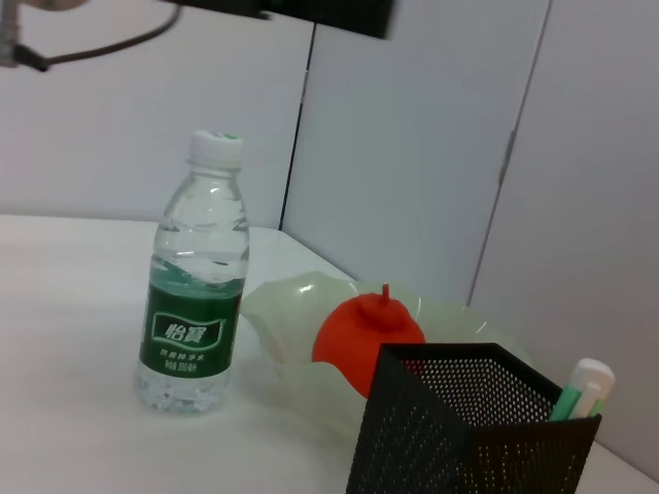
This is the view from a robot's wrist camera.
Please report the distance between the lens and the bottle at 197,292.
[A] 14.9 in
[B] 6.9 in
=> A
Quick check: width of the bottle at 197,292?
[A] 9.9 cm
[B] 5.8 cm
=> B
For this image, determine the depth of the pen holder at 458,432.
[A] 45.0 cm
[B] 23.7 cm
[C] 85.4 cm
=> B
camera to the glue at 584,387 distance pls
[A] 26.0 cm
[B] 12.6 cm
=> A
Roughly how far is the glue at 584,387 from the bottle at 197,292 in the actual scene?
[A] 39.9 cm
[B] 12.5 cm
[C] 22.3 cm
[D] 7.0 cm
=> C
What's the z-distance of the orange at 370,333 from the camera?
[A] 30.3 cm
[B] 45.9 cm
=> B
